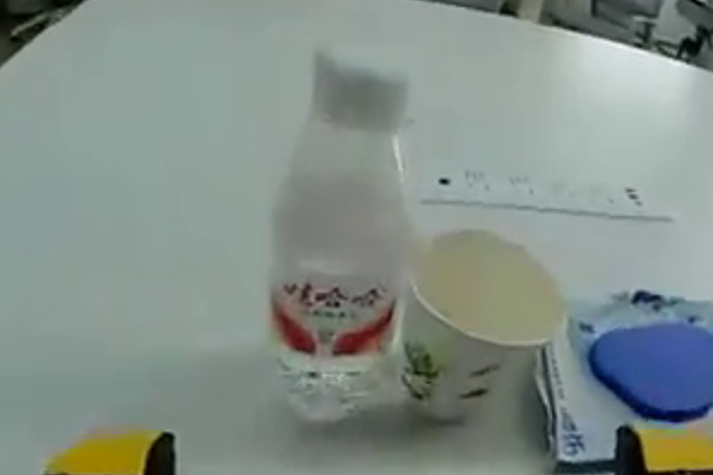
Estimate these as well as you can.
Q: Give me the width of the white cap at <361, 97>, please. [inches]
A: Just about 0.7 in.
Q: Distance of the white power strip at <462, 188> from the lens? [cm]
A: Around 41.7 cm.
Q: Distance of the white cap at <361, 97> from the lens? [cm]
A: Depth: 14.2 cm.
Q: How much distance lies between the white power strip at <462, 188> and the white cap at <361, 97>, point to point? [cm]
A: Estimated: 28.3 cm.
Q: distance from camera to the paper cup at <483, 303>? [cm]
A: The paper cup at <483, 303> sits about 21.9 cm away.
